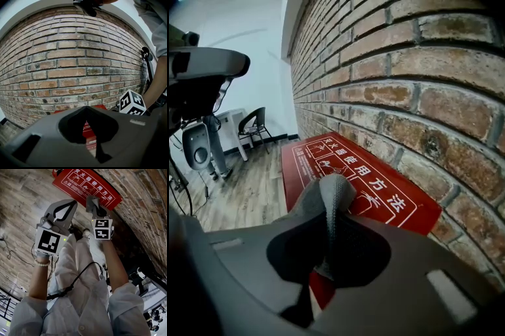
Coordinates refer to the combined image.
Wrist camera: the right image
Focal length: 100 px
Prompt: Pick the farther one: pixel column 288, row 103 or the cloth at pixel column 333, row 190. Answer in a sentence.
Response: Ranking pixel column 288, row 103 and the cloth at pixel column 333, row 190 by depth, the farther comes out as pixel column 288, row 103.

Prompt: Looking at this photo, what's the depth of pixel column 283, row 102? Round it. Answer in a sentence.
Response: From where the picture was taken, pixel column 283, row 102 is about 134cm away.

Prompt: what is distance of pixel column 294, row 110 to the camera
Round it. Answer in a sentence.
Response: The estimated depth of pixel column 294, row 110 from the camera is 147cm.

